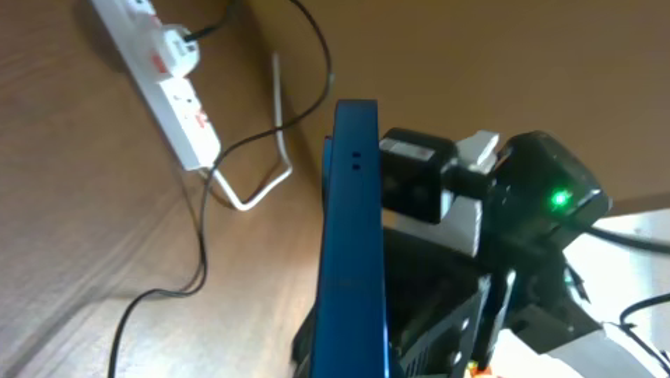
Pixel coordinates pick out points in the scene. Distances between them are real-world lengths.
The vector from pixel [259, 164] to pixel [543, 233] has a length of 50.6 centimetres.
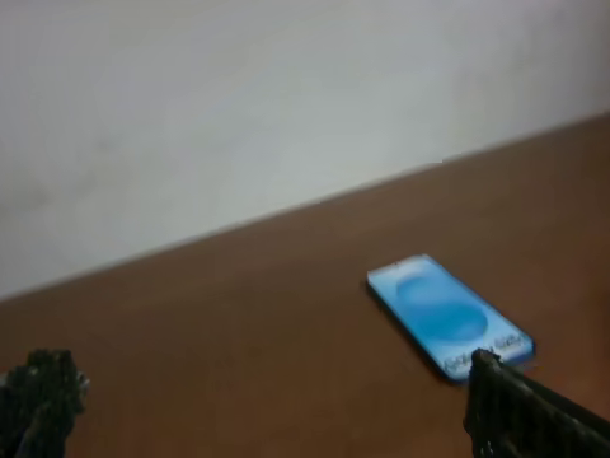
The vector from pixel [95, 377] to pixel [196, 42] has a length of 42.5 centimetres.
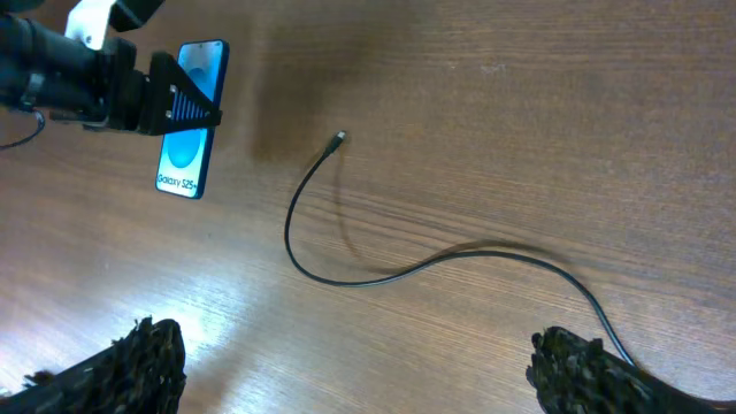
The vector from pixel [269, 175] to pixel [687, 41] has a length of 39.6 centimetres.
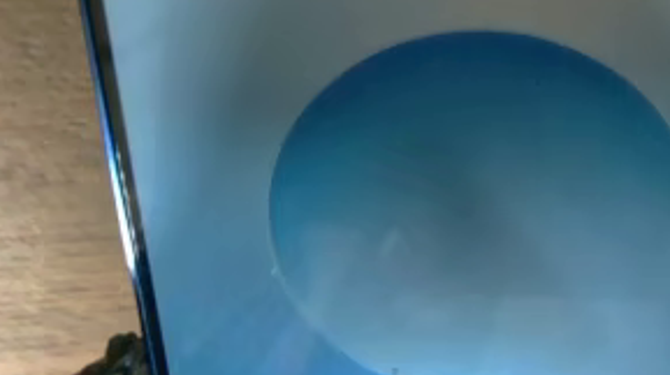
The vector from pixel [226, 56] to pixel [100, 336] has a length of 13.2 centimetres.
